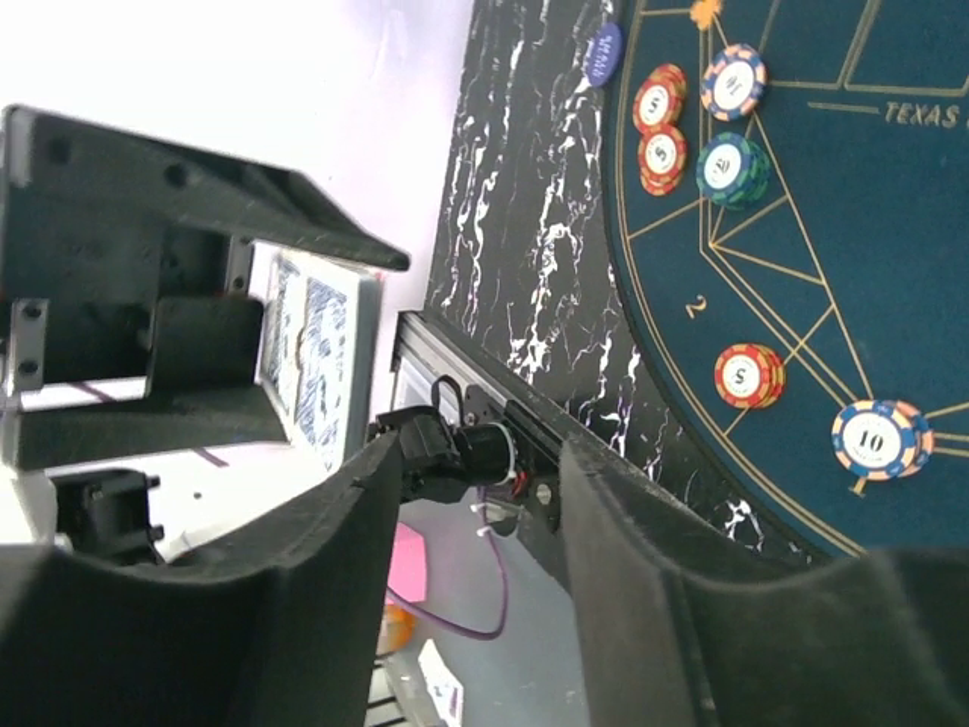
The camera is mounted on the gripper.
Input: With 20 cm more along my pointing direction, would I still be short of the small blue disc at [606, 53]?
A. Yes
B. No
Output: A
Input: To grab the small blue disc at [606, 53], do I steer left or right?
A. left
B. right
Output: B
